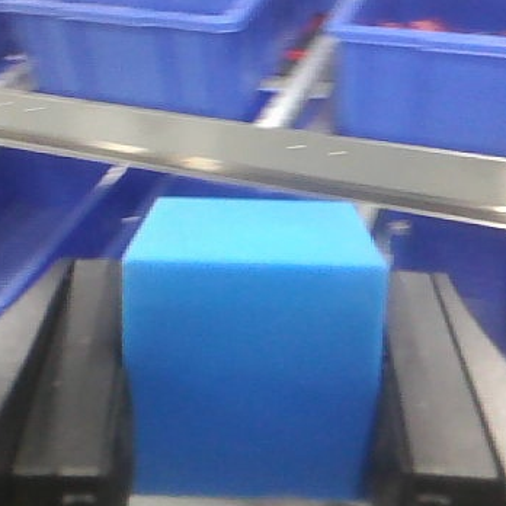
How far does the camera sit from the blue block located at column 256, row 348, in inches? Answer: ~3.7 inches
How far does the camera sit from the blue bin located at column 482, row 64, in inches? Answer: ~32.1 inches
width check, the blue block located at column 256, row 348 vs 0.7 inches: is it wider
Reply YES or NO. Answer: YES
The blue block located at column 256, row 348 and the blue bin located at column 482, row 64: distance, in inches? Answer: ~30.8 inches
